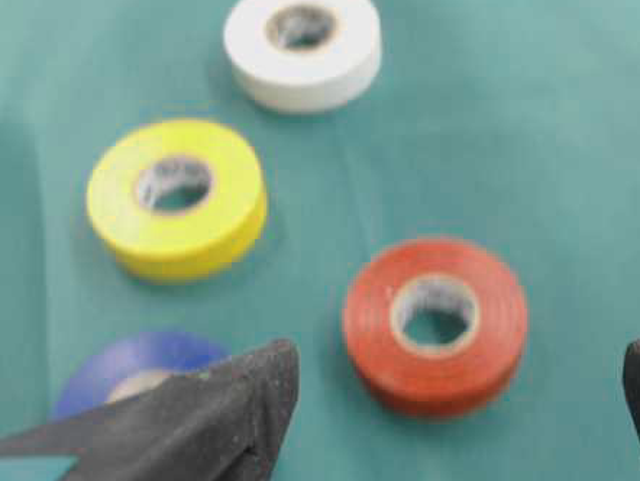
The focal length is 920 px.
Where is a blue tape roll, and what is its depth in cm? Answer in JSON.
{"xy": [175, 352], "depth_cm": 35.8}
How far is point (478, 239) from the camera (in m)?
0.411
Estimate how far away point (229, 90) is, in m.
0.458
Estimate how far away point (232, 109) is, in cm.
45.1
